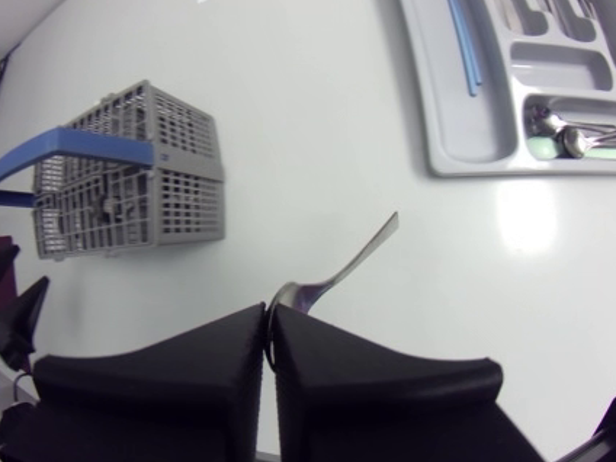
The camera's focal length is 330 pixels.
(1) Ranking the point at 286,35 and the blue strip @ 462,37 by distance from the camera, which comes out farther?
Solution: the point at 286,35
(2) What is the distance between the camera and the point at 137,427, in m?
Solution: 0.036 meters
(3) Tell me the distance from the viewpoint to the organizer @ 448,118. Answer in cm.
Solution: 28.2 centimeters
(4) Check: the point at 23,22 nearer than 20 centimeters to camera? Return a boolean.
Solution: false
